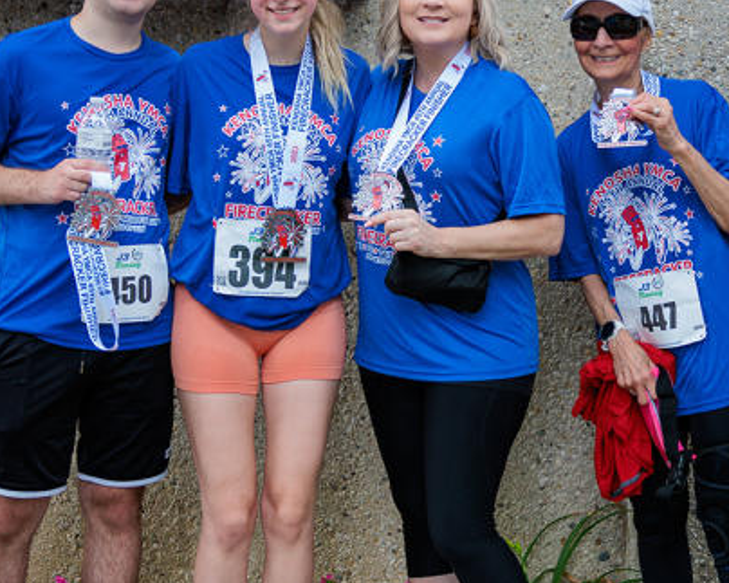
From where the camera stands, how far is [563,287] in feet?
13.6

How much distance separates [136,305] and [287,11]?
2.83 ft

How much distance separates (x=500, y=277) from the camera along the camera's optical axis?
3.41 m

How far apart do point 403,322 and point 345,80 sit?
67 cm

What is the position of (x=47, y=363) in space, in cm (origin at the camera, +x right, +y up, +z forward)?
(-82, -19, 344)

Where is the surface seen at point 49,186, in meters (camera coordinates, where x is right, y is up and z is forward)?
(-0.78, 0.26, 3.32)

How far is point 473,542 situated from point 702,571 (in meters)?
1.00

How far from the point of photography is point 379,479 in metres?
4.22

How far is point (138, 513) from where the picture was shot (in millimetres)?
3679

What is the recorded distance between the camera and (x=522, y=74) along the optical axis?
413cm

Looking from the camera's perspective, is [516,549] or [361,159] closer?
[361,159]

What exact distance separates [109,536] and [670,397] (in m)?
1.58

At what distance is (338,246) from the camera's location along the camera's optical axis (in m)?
3.54

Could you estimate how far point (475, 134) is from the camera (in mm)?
3273

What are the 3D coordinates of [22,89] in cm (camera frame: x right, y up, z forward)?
(-88, 52, 342)

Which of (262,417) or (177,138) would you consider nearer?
(177,138)

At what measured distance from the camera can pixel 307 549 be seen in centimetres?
352

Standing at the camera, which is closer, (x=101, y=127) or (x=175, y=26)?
(x=101, y=127)

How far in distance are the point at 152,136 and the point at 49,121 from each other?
26cm

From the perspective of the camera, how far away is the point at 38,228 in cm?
344

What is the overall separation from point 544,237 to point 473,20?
608 mm
